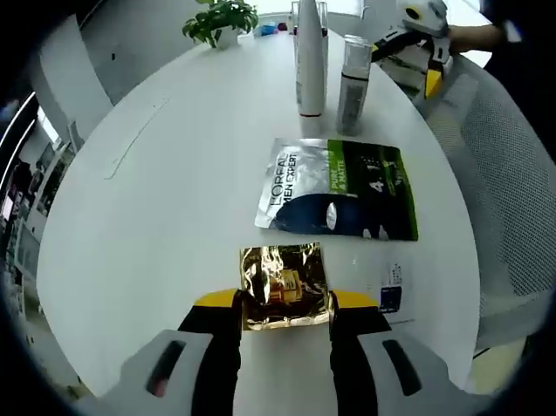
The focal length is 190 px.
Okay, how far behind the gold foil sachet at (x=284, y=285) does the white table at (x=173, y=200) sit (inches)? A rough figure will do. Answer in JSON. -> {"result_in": 3}
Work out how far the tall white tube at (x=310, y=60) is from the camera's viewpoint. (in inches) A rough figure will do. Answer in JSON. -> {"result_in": 5}
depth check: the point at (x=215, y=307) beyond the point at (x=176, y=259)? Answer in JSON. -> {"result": false}
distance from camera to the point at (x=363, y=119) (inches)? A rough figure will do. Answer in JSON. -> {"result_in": 9}
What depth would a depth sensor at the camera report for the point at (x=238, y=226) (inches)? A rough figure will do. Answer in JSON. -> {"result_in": 7}
